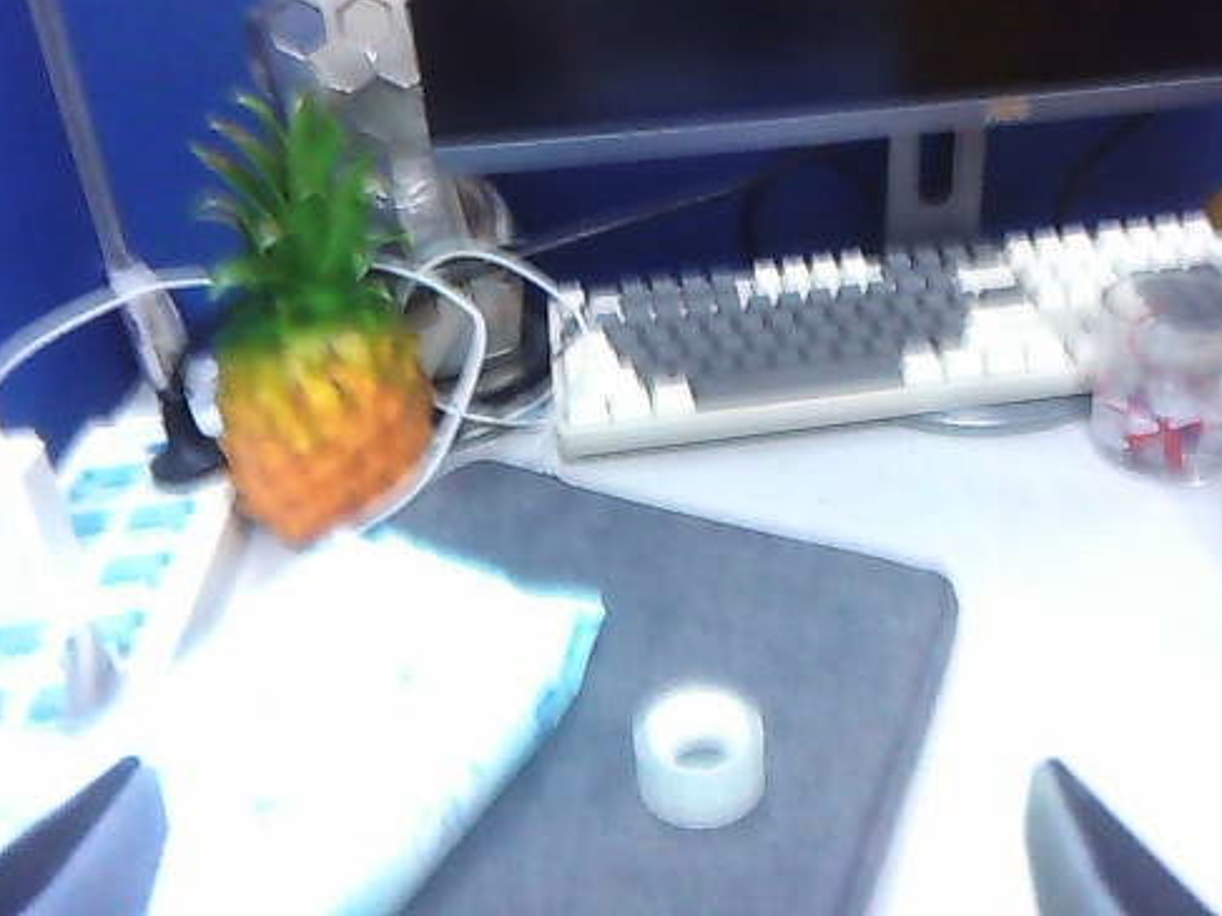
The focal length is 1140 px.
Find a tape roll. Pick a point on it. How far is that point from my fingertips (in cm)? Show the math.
Where the fingertips would meet: at (587, 773), depth ~ 9.5 cm
Tape roll: at (703, 756), depth ~ 40.1 cm
Forward = object depth - fingertip depth = 40.1 - 9.5 = 30.6 cm
Right of the fingertips ~ 1.1 cm
Down from the fingertips ~ 11.6 cm
Total distance = sqrt(forward**2 + right**2 + down**2) = sqrt(30.6**2 + 1.1**2 + 11.6**2) = 32.7 cm
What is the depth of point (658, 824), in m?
0.383
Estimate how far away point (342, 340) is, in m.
0.520
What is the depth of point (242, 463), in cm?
53.6
